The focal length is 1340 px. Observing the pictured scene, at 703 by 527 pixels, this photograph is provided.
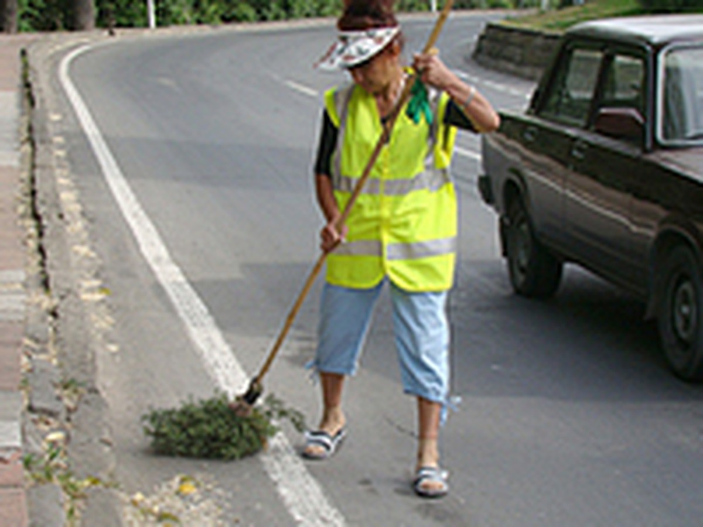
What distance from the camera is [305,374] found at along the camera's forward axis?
22.1 ft

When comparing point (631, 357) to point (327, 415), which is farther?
point (631, 357)

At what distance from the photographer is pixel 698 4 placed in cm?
2256

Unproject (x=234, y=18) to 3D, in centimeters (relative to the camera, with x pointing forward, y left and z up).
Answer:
(4434, 389, 813)

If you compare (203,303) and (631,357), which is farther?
(203,303)

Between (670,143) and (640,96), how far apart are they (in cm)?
41

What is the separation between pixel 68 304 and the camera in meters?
7.88

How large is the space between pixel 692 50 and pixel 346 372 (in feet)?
9.55

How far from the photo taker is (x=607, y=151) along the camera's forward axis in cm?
713

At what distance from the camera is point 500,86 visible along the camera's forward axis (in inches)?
938

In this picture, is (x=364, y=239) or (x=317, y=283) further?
(x=317, y=283)

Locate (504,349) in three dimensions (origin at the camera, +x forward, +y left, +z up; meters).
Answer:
(7.17, -0.82, -0.46)

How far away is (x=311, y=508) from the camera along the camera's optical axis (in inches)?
194

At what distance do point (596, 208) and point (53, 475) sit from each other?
135 inches

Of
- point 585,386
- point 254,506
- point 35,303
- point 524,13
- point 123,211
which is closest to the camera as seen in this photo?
point 254,506

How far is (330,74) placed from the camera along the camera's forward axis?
82.4 feet

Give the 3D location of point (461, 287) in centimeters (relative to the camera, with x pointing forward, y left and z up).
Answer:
(866, -71, -15)

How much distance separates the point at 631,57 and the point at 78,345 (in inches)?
132

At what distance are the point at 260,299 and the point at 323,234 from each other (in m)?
3.27

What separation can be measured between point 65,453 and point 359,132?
1.75 metres

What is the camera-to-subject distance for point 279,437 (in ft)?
18.9

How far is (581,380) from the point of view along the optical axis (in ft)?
21.6

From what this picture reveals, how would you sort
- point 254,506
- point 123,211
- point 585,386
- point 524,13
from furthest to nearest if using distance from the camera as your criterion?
1. point 524,13
2. point 123,211
3. point 585,386
4. point 254,506
